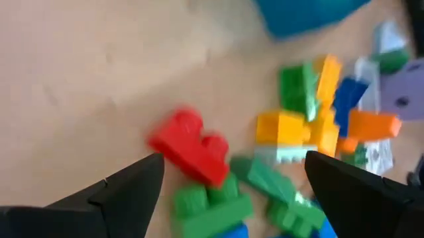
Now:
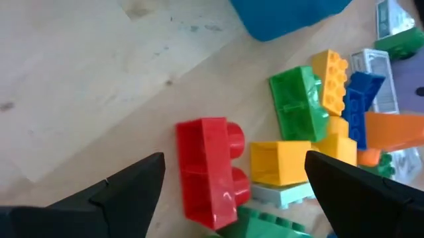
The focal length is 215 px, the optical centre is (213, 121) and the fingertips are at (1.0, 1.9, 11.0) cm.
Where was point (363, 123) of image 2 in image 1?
[347, 117]
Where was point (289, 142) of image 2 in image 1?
[287, 117]
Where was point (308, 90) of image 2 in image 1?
[306, 81]
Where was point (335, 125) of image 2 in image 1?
[323, 114]
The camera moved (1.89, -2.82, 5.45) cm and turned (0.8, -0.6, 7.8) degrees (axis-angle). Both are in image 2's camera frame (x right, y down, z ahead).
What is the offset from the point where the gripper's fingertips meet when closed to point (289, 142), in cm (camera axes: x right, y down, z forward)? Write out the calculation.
Match in image 1: (287, 117)
Lens distortion: small
Corrected for the turn = (287, 117) rotated by (-0.8, 0.6, -7.8) degrees = (288, 110)
Disparity in y = 110 - 142 = -32 px
Pixels from centre = 110 - 121 = -11 px
Depth = (focal length * move down - pixels from centre * move ahead) / disparity = (215 * (-2.82) - (-11) * 5.45) / (-32) = (-606.3 - (-59.95)) / (-32) = -546.35 / (-32) = 17.1 cm
Right of the camera = (x - centre x) * depth / focal length = (289 - 213) * 17.1 / 215 = 6.0 cm
Down from the camera = (y - centre y) * depth / focal length = (142 - 121) * 17.1 / 215 = 1.7 cm
From the fingertips = (right, down, depth) - fingertips = (6.0, 1.7, 17.1) - (1.0, 1.9, 11.0) = (5.0, -0.2, 6.1) cm
Between the fingers? no
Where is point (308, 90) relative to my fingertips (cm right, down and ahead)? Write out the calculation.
Match in image 1: (306, 81)
Lens distortion: small
Corrected for the turn = (306, 81) rotated by (-0.8, 0.6, -7.8) degrees = (302, 72)
Disparity in y = 72 - 90 = -18 px
Pixels from centre = 72 - 121 = -49 px
Depth = (focal length * move down - pixels from centre * move ahead) / disparity = (215 * (-2.82) - (-49) * 5.45) / (-18) = (-606.3 - (-267.05)) / (-18) = -339.25 / (-18) = 18.8 cm
Right of the camera = (x - centre x) * depth / focal length = (308 - 213) * 18.8 / 215 = 8.3 cm
Down from the camera = (y - centre y) * depth / focal length = (90 - 121) * 18.8 / 215 = -2.7 cm
From the fingertips = (right, down, depth) - fingertips = (8.3, -2.7, 18.8) - (1.0, 1.9, 11.0) = (7.3, -4.6, 7.8) cm
Between the fingers? no
